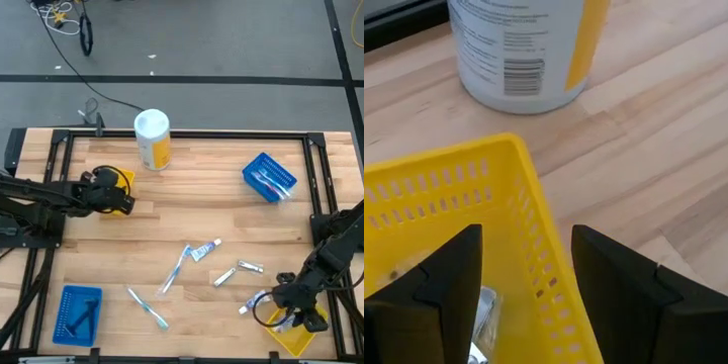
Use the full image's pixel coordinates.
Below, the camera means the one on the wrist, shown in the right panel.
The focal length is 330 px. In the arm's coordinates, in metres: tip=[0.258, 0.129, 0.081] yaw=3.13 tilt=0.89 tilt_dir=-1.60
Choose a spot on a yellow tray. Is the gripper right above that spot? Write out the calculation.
Yellow tray: pixel (416, 218)
Spot straight below the gripper: (514, 298)
Gap right in the image ≈ -0.059 m
Gap up in the image ≈ 0.044 m
Image right, in the arm's axes = (cos(yaw), sin(yaw)) = (cos(3.13), sin(3.13)) = (-1.000, 0.012)
Image up, in the arm's axes = (-sin(yaw), cos(yaw)) = (-0.012, -1.000)
Move = gap right × image right + gap up × image up = -0.059 × (-1.000, 0.012) + 0.044 × (-0.012, -1.000) = (0.058, -0.045) m
Goal = tip + move = (0.258, 0.129) + (0.058, -0.045) = (0.316, 0.084) m
Length of the move = √(0.058² + (-0.045)²) = 0.073 m
Lined up (within 0.02 m)? 0.073 ≥ 0.02, so no
